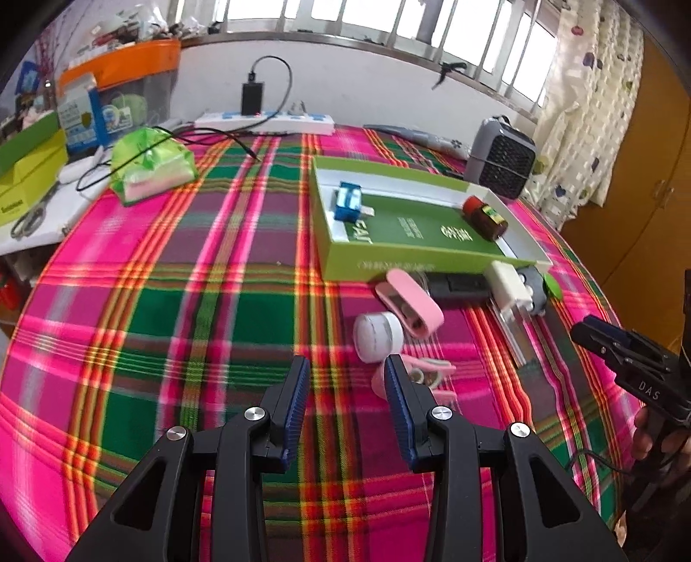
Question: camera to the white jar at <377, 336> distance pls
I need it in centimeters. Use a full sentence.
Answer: From where the picture was taken, the white jar at <377, 336> is about 13.5 cm away.

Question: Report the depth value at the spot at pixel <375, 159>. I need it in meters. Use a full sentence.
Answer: The spot at pixel <375, 159> has a depth from the camera of 0.354 m.

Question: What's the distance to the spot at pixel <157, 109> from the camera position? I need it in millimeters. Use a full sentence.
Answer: The z-distance from the camera to the spot at pixel <157, 109> is 376 mm.

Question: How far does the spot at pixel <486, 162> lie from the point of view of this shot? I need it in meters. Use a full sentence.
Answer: From the lens, the spot at pixel <486, 162> is about 0.324 m away.

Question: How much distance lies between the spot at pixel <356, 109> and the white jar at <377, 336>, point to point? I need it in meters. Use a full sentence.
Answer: The direct distance between the spot at pixel <356, 109> and the white jar at <377, 336> works out to 0.665 m.

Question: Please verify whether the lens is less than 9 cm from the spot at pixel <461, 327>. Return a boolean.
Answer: False

